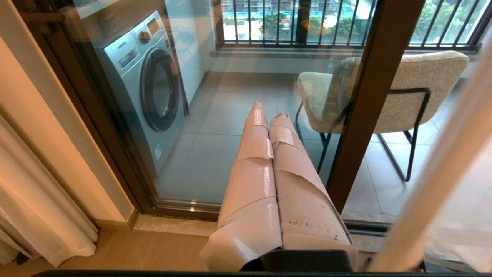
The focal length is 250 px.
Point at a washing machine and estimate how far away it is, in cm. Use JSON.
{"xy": [135, 57], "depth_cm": 77.1}
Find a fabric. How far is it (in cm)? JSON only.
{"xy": [431, 70], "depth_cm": 97.6}
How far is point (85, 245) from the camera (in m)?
1.142
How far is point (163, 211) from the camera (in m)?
1.281
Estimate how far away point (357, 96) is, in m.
0.714
